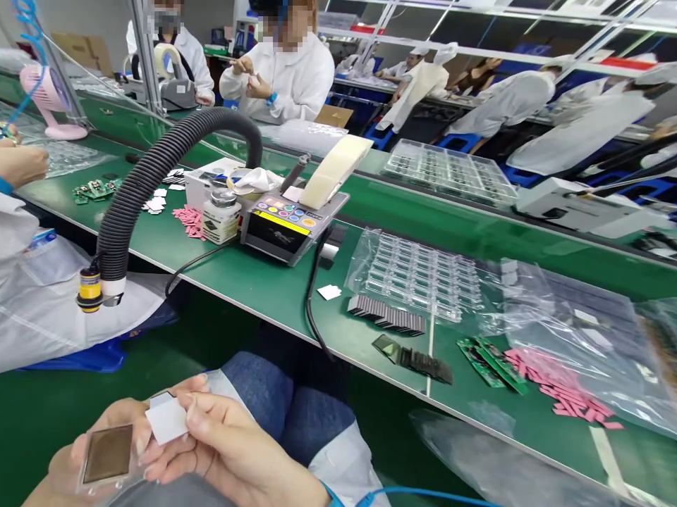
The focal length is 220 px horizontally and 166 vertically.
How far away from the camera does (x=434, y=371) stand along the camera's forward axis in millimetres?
379

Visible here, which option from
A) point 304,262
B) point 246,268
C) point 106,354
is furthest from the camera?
point 106,354

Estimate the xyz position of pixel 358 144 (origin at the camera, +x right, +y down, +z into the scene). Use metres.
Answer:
(0.020, -0.162, 0.282)

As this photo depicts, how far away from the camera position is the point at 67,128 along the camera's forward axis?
0.355m

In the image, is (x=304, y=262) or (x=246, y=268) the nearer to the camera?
(x=246, y=268)

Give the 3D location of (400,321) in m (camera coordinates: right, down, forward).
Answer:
(0.078, 0.127, 0.386)

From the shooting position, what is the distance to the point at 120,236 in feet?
0.475

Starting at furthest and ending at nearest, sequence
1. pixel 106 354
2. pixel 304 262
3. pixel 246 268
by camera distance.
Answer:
pixel 106 354 > pixel 304 262 > pixel 246 268

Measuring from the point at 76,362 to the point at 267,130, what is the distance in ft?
4.491

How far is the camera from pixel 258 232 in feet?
1.102

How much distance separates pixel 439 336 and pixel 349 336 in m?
0.144

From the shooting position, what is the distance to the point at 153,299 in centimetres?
37.8

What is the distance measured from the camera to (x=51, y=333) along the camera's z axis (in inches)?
9.31

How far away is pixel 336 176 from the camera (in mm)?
275

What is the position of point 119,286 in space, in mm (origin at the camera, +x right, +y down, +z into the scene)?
(-224, 50, 172)

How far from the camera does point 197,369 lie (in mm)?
746

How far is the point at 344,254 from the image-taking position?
1.563ft

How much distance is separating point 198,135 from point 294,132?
71.4 cm

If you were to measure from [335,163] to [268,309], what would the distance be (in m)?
0.274

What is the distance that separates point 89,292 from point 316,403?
48.2cm

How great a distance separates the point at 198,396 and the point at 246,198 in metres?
0.339
